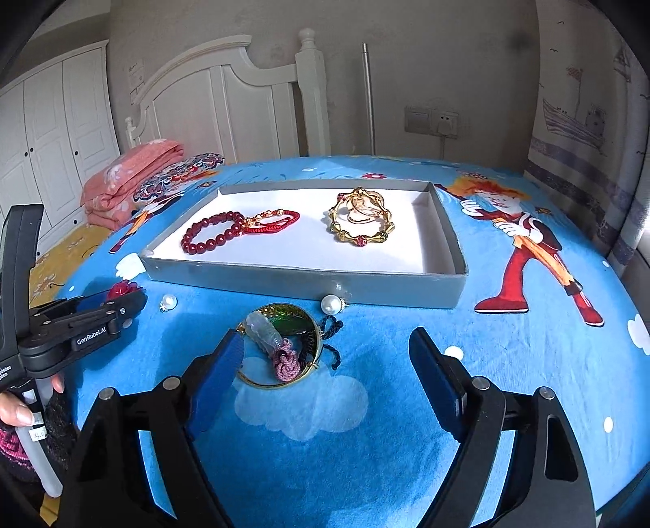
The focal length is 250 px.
In the comparison between the spot at (163, 329) and the spot at (495, 189), the closer to the camera is the spot at (163, 329).
Comparing the spot at (270, 65) with the spot at (349, 455), the object at greater depth is the spot at (270, 65).
Comparing how far the spot at (297, 243) and the spot at (287, 133) are from the camera, the farther is the spot at (287, 133).
The distance between the lens and the spot at (366, 223) is 25.7 centimeters.
The real-world distance between the spot at (349, 455) and the spot at (163, 329) is approximately 16.6 centimeters.
The distance from the spot at (366, 223) to the spot at (287, 133) is 74.3 centimeters.
